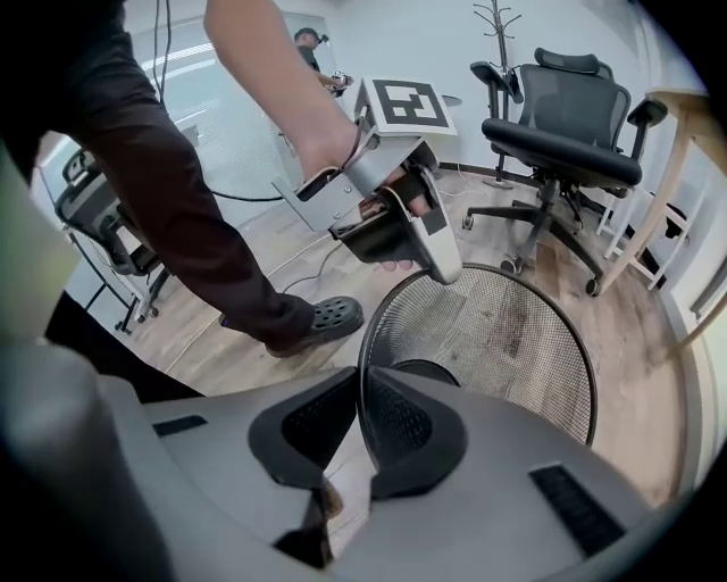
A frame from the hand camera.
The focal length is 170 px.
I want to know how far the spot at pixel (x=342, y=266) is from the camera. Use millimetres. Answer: 679 millimetres
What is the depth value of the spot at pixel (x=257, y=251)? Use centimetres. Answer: 92.0 centimetres
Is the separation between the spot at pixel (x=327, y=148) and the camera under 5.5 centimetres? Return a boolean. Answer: False
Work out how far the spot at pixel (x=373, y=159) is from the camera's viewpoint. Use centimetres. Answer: 10.0 centimetres
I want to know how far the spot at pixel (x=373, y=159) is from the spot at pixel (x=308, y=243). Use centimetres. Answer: 82.9 centimetres
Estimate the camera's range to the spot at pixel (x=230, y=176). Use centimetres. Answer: 122.6 centimetres
